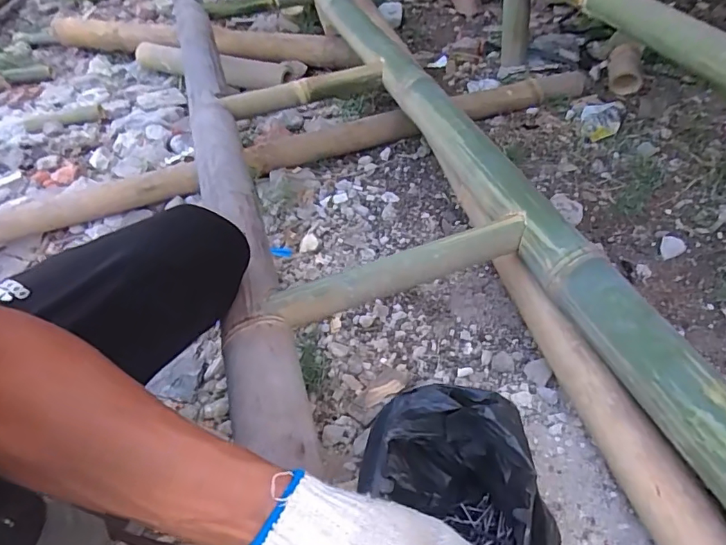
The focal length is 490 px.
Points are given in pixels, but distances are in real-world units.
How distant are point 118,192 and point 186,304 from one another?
1.731 feet

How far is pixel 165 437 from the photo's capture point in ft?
0.97

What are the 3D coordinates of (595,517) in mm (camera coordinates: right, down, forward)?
(237, 249, 485)

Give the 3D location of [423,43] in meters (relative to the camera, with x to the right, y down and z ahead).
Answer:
(0.177, -0.659, 1.412)

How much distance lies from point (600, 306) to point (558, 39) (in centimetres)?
116.5

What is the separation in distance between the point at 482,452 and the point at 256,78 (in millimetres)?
1064

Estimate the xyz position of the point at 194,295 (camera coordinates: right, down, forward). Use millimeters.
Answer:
(-178, 25, 539)

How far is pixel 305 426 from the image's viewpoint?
1.553ft

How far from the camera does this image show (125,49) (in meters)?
1.45

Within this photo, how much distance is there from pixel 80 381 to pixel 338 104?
1.02 meters

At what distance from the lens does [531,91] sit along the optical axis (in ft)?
3.47

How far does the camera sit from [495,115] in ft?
3.48

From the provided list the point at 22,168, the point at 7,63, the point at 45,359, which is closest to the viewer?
the point at 45,359

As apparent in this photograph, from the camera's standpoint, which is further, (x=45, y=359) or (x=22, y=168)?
(x=22, y=168)

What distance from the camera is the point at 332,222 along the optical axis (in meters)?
0.89

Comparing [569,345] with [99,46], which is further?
[99,46]

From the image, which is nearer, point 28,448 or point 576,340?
point 28,448

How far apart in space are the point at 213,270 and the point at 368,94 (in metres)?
0.77

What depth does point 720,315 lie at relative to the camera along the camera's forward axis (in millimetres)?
651

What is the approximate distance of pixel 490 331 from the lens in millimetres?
672

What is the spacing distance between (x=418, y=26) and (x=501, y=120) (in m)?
0.60

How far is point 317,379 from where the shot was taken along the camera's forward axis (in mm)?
646

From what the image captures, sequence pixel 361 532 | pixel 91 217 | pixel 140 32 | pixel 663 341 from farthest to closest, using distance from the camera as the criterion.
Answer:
1. pixel 140 32
2. pixel 91 217
3. pixel 663 341
4. pixel 361 532
